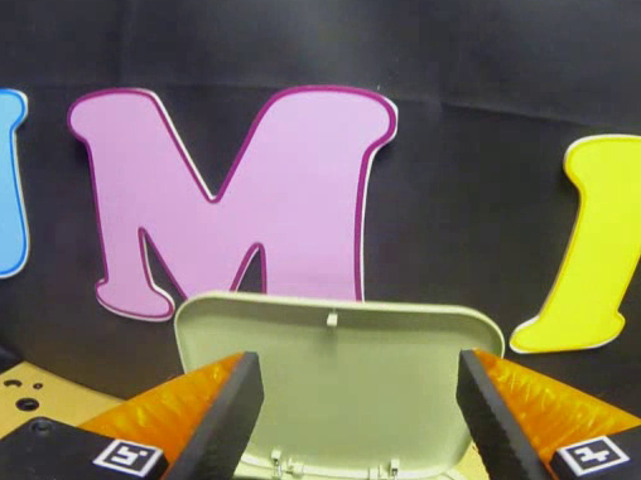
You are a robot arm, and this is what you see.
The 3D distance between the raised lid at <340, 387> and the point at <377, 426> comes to 46 millimetres.
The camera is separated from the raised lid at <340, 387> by 225 millimetres.
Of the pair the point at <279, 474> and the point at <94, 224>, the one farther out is the point at <94, 224>.
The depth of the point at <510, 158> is 327 millimetres.
